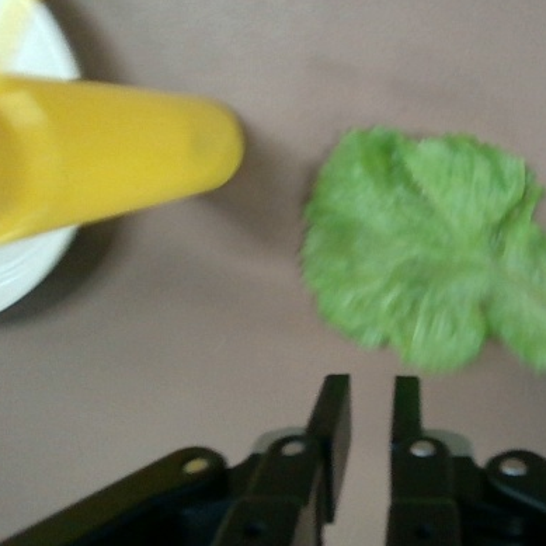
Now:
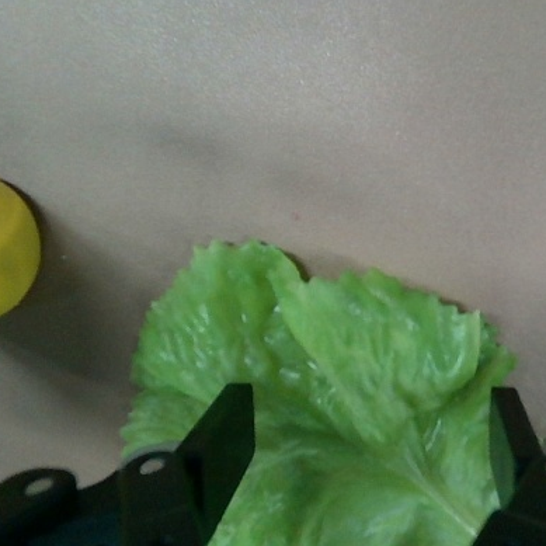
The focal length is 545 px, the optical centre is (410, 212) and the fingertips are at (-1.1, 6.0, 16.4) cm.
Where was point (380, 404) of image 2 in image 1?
[467, 214]
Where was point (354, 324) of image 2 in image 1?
[453, 163]
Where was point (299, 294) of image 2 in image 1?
[417, 149]
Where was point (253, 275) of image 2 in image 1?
[386, 143]
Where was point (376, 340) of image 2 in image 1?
[466, 172]
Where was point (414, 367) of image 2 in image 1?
[488, 189]
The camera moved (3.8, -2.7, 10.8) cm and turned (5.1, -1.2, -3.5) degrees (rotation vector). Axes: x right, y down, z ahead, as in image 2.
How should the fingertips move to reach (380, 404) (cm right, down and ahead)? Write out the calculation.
In image 1: (467, 214)
Lens distortion: small
With the camera's turn undone = (467, 214) rotated by (-5.1, 1.2, 3.5) degrees = (477, 267)
Disparity in y = 267 - 404 = -137 px
Pixels from centre = 267 - 212 = 55 px
Depth = (focal length * move down - pixels from centre * move ahead) / disparity = (545 * (-2.7) - 55 * 10.8) / (-137) = (-1471.5 - 594) / (-137) = -2065.5 / (-137) = 15.1 cm
Right of the camera = (x - centre x) * depth / focal length = (380 - 410) * 15.1 / 545 = -0.8 cm
Down from the camera = (y - centre y) * depth / focal length = (404 - 212) * 15.1 / 545 = 5.3 cm
Offset = (right, down, depth) - fingertips = (-0.8, 5.3, 15.1) - (-1.1, 6.0, 16.4) = (0.3, -0.7, -1.3) cm
If I closed now, would that point be between the fingertips? yes
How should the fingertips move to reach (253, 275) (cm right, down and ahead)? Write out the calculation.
In image 1: (386, 143)
Lens distortion: small
With the camera's turn undone = (386, 143) rotated by (-5.1, 1.2, 3.5) degrees = (400, 191)
Disparity in x = 400 - 253 = 147 px
Pixels from centre = 400 - 410 = -10 px
Depth = (focal length * move right - pixels from centre * move ahead) / disparity = (545 * 3.8 - (-10) * 10.8) / 147 = (2071 - (-108)) / 147 = 2179 / 147 = 14.8 cm
Right of the camera = (x - centre x) * depth / focal length = (253 - 410) * 14.8 / 545 = -4.3 cm
Down from the camera = (y - centre y) * depth / focal length = (275 - 212) * 14.8 / 545 = 1.7 cm
Offset = (right, down, depth) - fingertips = (-4.3, 1.7, 14.8) - (-1.1, 6.0, 16.4) = (-3.2, -4.3, -1.6) cm
If I closed now, would that point be between the fingertips? no
